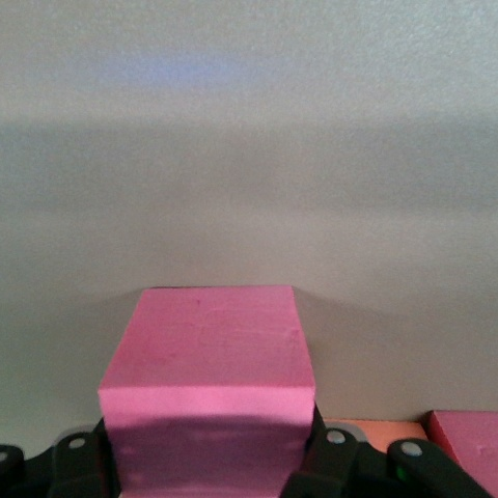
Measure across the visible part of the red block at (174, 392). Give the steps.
Real span ≈ 5.8 cm
Opposite edges: (99, 392), (313, 392)
Span in the image = 313 − 99 = 214 px
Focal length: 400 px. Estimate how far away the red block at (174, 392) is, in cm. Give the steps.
Depth = focal length × real span ÷ span in the image = 400 × 5.8 ÷ 214 = 10.8 cm
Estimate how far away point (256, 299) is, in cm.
15.2
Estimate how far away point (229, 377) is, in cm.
11.0
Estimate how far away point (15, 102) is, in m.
0.140
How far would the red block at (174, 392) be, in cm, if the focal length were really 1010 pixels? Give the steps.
Depth = focal length × real span ÷ span in the image = 1010 × 5.8 ÷ 214 = 27.4 cm
